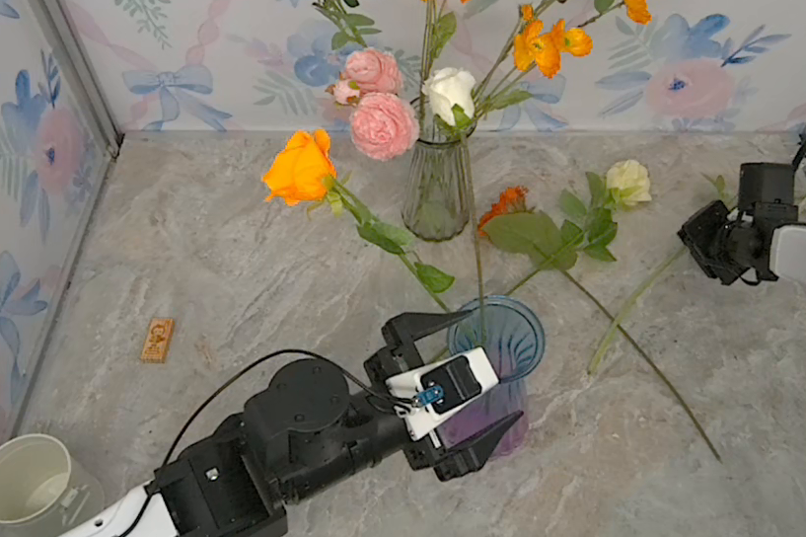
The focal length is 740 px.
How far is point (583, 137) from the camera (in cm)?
124.5
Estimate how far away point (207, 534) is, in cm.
50.1
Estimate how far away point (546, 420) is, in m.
0.927
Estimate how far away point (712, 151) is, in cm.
122.1
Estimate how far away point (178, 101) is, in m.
1.219
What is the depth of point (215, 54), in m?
1.137
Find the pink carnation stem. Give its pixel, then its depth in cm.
(382, 126), 77.6 cm
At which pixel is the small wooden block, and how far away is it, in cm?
(160, 341), 97.9 cm
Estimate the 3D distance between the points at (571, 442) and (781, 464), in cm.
25.3
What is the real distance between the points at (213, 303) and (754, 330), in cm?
74.8
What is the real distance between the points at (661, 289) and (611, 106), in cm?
34.3
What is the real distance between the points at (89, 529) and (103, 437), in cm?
45.3
